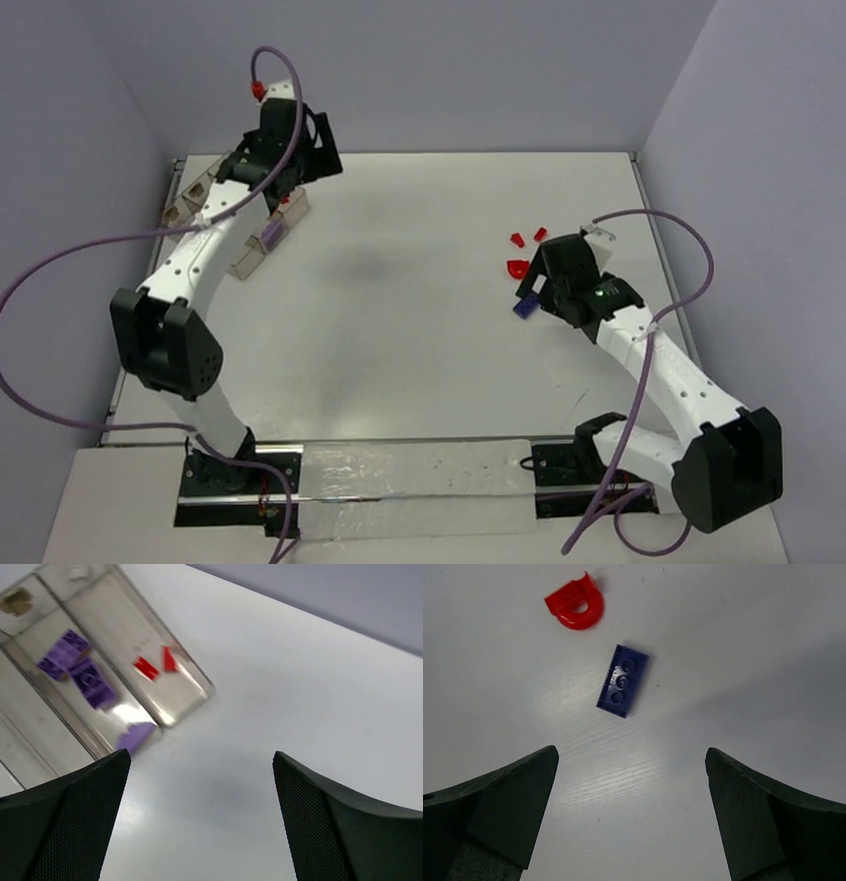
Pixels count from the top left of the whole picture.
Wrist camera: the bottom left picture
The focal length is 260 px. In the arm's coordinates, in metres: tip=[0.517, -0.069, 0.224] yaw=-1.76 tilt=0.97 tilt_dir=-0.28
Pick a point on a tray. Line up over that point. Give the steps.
Tray: pixel (109, 613)
Spot straight below the gripper: (187, 748)
Error right in the image ≈ -0.110 m
Error up in the image ≈ 0.183 m
Image right, in the arm's axes = (cos(yaw), sin(yaw)) = (cos(-1.76), sin(-1.76)) = (-0.188, -0.982)
Image up, in the arm's axes = (-sin(yaw), cos(yaw)) = (0.982, -0.188)
Move = error right · image right + error up · image up = -0.110 · (-0.188, -0.982) + 0.183 · (0.982, -0.188) = (0.200, 0.074) m
Target = tip + move = (0.517, -0.069) + (0.200, 0.074) = (0.717, 0.005) m
Distance to move = √(0.200² + 0.074²) = 0.213 m
Lined up before moving (within 0.02 m)? 0.213 ≥ 0.02, so no
